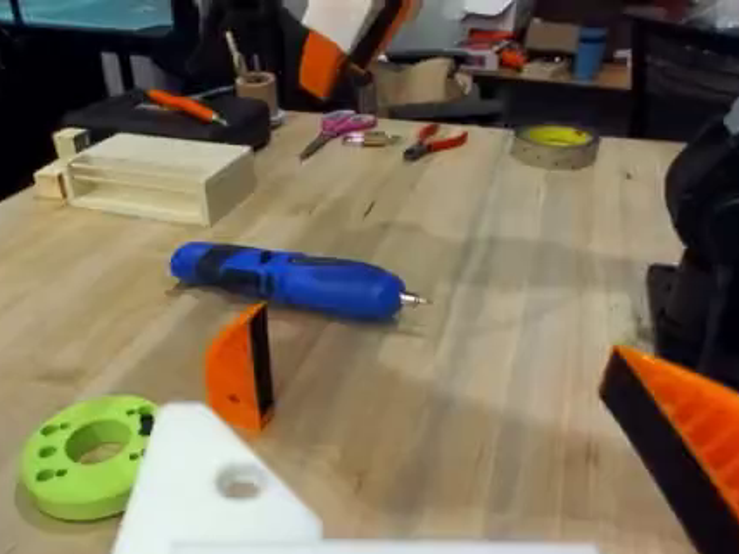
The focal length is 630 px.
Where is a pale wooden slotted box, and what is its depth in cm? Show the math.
Location: (142, 173)
Edges: (66, 168), (252, 189)
Size in pixels = √((252 − 66)² + (189 − 168)²) = 187 px
True size ≈ 21.0 cm
Depth = focal length × true size / size in pixels = 630 × 21.0 / 187 = 70.7 cm
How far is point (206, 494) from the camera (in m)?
0.13
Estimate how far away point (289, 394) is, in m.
0.44
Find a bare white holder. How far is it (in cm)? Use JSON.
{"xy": [202, 501], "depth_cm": 13.1}
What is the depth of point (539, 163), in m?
0.79
